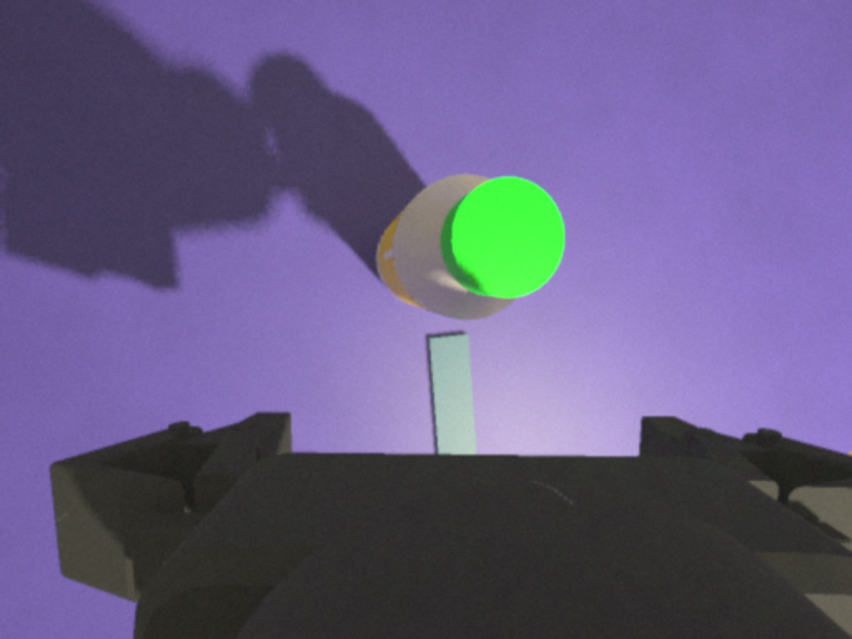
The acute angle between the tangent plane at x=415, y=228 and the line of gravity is 26 degrees.
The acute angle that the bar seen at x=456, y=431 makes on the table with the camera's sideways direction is 85 degrees.
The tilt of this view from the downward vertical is 12 degrees.
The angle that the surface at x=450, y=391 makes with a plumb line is 90 degrees.
